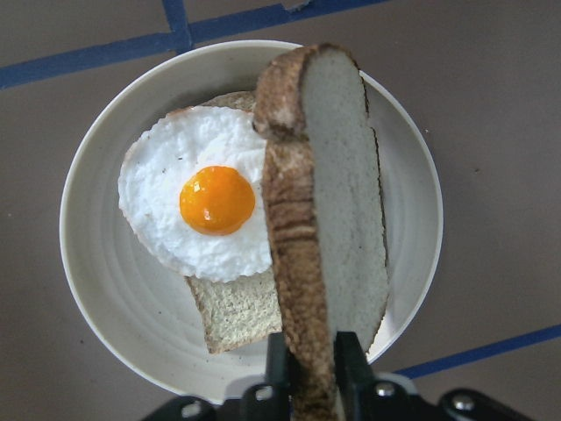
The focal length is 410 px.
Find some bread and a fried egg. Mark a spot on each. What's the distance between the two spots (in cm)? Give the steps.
Bread: pixel (341, 192), depth ≈ 15.8 cm
Fried egg: pixel (210, 201), depth ≈ 19.4 cm
Gap across the image ≈ 5.8 cm
Depth gap = 19.4 - 15.8 = 3.6 cm
Distance = √(gap across the image² + depth gap²) = √(5.8² + 3.6²) = 6.8 cm
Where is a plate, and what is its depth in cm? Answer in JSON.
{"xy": [105, 324], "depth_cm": 21.4}
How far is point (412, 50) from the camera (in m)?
0.22
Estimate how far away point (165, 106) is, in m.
0.20
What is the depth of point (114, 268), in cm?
22.0
